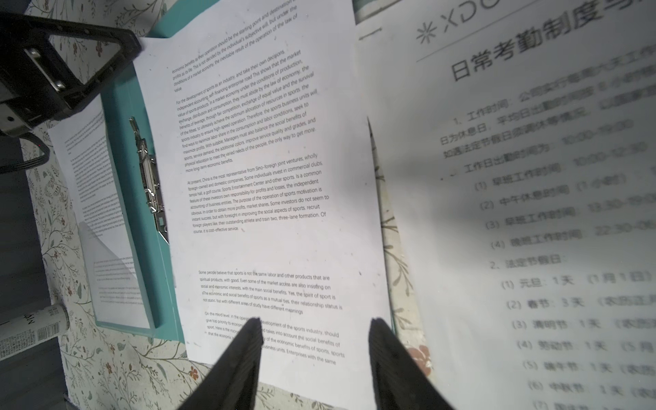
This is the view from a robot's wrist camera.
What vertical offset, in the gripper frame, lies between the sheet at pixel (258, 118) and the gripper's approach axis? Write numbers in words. up by two inches
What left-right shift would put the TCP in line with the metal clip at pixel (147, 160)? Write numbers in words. left by seven inches
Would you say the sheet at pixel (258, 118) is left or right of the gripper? left
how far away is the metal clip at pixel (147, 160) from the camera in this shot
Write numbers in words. ten inches
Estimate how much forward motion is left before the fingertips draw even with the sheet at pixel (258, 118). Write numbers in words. five inches
